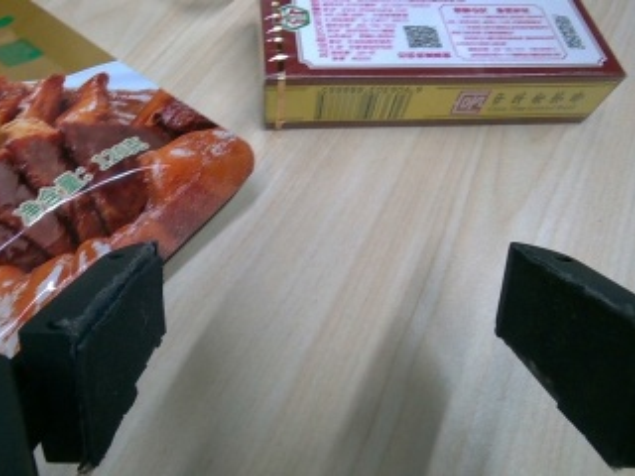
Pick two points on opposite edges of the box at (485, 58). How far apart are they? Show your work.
Real size ≈ 11.6 cm
Opposite edges: (264, 64), (613, 56)
Size in the image = √((613 - 264)² + (64 - 56)²) = 349 px
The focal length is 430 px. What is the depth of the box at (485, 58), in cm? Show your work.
Distance = focal length · real size / size in the image = 430 · 11.6 / 349 = 14.3 cm
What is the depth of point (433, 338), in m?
0.120
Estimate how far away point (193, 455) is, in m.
0.104
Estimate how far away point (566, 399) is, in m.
0.074
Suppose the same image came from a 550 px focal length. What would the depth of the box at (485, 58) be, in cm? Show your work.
Distance = focal length · real size / size in the image = 550 · 11.6 / 349 = 18.3 cm
